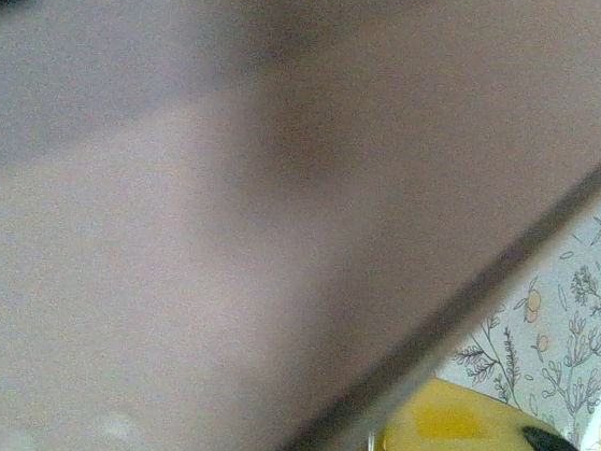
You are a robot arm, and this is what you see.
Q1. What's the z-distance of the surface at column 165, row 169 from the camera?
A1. 9.9 centimetres

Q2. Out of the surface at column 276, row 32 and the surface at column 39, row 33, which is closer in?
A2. The surface at column 39, row 33

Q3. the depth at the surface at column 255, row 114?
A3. 11.0 centimetres

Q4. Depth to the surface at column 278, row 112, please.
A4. 11.3 centimetres

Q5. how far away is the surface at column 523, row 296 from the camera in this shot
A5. 16.6 centimetres

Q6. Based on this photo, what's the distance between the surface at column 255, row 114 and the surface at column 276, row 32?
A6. 2.4 centimetres

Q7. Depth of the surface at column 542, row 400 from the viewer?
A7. 17.5 centimetres

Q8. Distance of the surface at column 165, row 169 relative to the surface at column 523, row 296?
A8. 14.5 centimetres

